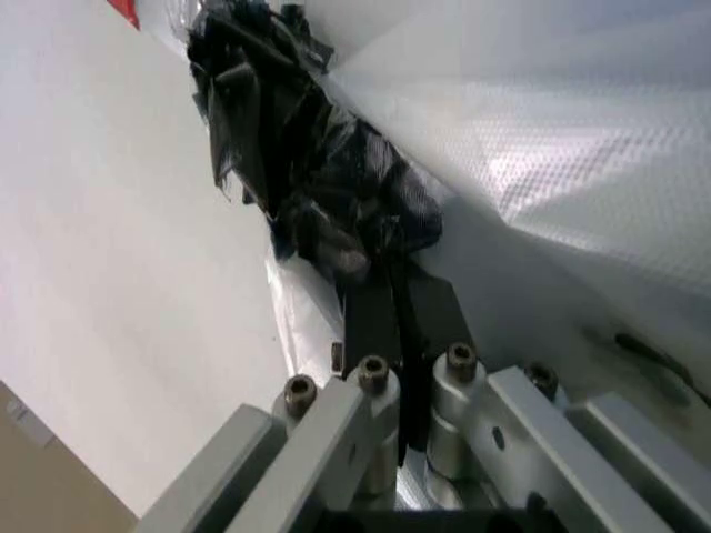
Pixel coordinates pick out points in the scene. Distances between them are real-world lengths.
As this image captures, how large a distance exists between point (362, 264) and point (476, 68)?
0.064 m

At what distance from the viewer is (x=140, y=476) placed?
22.97 inches

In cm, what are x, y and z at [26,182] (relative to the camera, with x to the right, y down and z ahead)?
(-30.5, -6.1, 33.6)

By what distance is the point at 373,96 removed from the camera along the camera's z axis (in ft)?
0.426

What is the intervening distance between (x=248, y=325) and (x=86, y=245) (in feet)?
0.624

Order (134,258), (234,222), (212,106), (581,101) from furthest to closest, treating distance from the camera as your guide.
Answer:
1. (134,258)
2. (234,222)
3. (212,106)
4. (581,101)

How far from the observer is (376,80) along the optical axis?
0.132 m

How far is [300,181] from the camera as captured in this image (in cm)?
13.7

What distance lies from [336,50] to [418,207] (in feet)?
0.194

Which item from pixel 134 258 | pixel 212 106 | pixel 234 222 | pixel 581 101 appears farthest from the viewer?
pixel 134 258

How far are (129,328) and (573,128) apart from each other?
39.8cm

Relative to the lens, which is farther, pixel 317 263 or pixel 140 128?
pixel 140 128

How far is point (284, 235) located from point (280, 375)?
0.152 metres

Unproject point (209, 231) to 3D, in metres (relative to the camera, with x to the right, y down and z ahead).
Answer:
(-0.096, -0.019, 0.244)

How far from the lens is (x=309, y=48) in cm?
14.0

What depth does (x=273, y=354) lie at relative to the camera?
0.884 ft

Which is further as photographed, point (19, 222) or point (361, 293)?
point (19, 222)

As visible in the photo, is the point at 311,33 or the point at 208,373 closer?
the point at 311,33

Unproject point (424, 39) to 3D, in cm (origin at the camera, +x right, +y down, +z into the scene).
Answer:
(2.7, -6.3, 13.1)

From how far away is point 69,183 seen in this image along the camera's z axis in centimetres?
30.2

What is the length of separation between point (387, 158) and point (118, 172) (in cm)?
23.0

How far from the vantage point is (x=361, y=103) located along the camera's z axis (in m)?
0.132

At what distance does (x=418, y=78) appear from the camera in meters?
0.129
